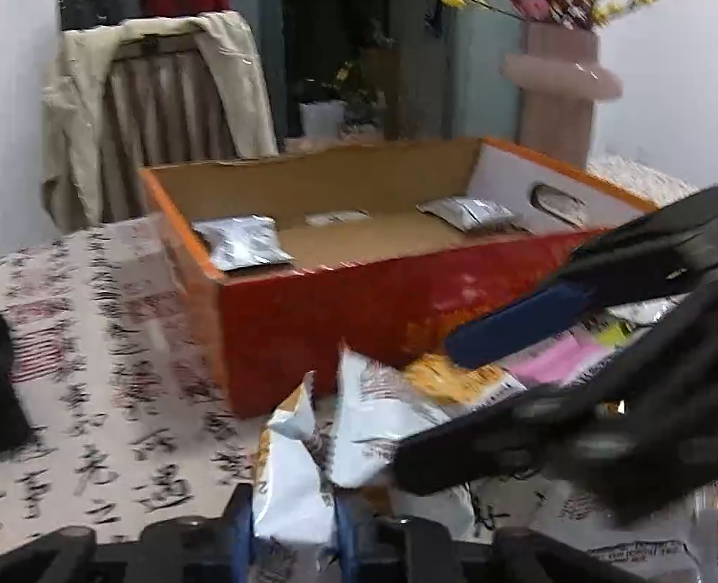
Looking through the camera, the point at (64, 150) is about 102.6 centimetres away.
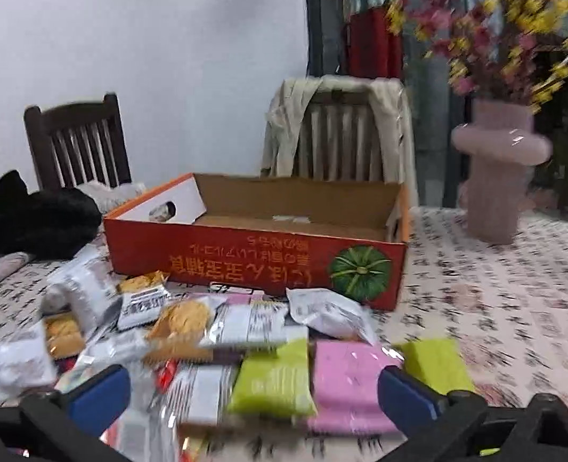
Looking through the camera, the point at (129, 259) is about 42.1 centimetres away.
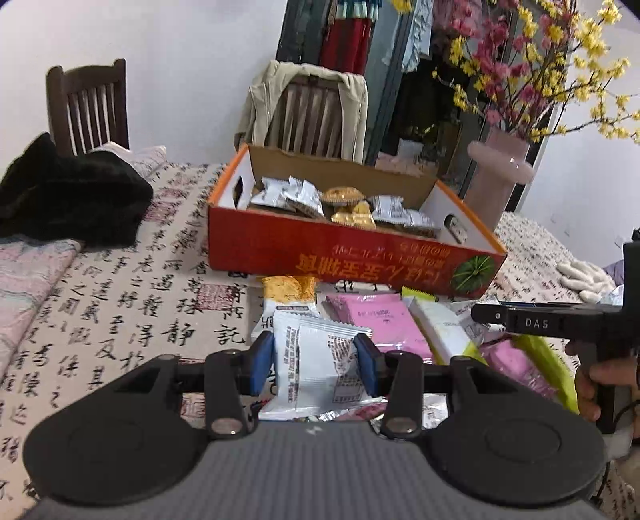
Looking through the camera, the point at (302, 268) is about 28.9 centimetres away.
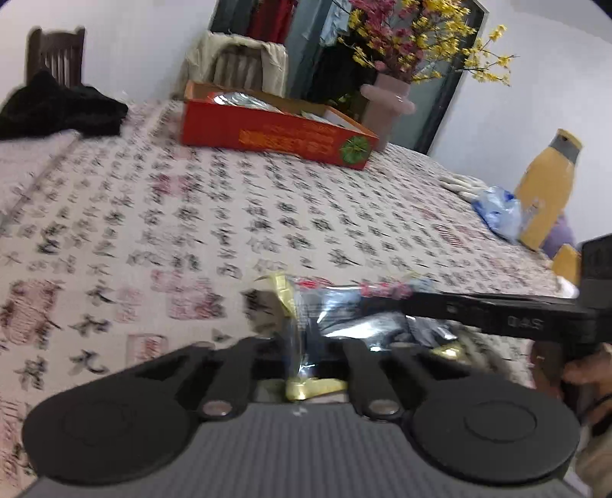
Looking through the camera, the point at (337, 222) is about 31.5 centimetres away.
